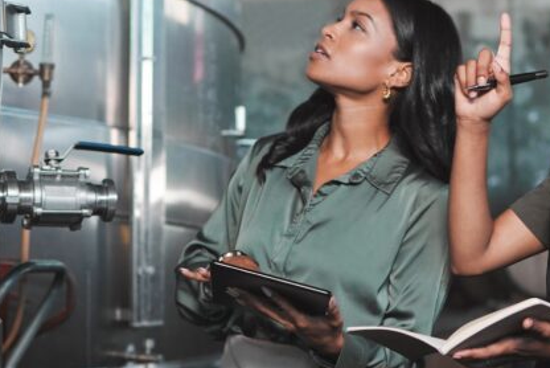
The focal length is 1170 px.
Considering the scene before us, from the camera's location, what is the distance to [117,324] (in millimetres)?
3836

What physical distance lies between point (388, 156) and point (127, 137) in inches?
70.3

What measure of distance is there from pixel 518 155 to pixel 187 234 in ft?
18.7

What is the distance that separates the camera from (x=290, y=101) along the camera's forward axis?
9.45m

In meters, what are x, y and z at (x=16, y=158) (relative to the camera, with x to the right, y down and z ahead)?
(-0.79, -0.08, 3.54)

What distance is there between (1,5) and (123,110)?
1723mm

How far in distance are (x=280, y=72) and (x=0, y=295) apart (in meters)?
6.74

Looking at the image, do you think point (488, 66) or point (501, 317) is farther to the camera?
point (488, 66)

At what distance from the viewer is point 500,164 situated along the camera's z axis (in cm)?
946

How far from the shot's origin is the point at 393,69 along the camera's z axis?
227 centimetres

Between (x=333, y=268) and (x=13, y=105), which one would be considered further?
(x=13, y=105)

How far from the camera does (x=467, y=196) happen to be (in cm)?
200

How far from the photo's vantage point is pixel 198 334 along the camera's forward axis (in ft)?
14.3

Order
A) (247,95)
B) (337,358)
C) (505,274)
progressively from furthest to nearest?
1. (247,95)
2. (505,274)
3. (337,358)

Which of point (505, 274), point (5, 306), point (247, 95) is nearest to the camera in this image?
point (5, 306)

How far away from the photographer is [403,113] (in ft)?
7.36

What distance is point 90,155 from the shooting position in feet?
12.3

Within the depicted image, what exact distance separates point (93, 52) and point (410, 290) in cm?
196

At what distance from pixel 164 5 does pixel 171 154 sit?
0.51m

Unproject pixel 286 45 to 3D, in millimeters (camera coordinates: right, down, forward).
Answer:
(89, -1106, 9436)

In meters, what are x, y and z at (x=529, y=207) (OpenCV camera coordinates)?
(0.44, 0.04, 2.03)

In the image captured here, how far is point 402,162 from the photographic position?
221cm

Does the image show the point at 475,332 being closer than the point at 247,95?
Yes
